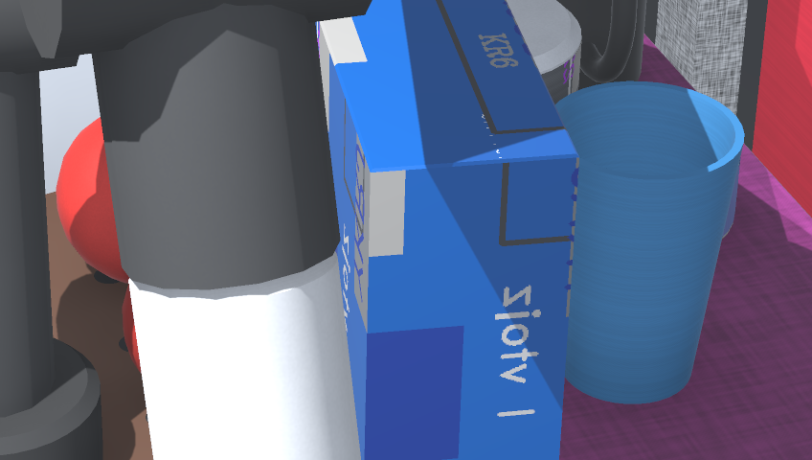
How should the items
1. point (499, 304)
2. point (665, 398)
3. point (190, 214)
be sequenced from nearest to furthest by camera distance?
point (190, 214) < point (499, 304) < point (665, 398)

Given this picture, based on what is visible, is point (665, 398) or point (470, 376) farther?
point (665, 398)

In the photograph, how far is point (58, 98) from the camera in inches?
41.26

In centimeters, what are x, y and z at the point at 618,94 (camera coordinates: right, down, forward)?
(7.4, -4.7, 95.2)

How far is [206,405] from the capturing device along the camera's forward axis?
0.51m

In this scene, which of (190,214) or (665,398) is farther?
(665,398)

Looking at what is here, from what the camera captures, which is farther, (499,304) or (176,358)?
(499,304)

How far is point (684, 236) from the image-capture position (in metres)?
0.92

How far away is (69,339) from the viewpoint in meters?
0.98

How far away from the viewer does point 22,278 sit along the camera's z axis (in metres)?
0.86

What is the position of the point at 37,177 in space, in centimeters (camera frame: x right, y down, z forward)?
(-11.4, -1.6, 84.9)

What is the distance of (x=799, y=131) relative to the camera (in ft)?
5.25

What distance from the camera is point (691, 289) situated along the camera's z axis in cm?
93.4

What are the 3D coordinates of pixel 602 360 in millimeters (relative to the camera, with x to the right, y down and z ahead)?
(68, 45, 948)

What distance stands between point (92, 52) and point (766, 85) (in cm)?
117.3

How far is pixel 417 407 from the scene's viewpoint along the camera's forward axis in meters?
0.81

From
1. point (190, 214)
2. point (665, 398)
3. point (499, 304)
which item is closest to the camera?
point (190, 214)

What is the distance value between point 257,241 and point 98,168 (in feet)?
1.59

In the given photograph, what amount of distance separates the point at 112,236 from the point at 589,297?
0.571ft

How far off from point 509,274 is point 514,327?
19 millimetres

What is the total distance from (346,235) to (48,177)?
0.28 metres

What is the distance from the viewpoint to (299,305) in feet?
1.67

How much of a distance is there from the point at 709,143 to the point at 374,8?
0.517 feet
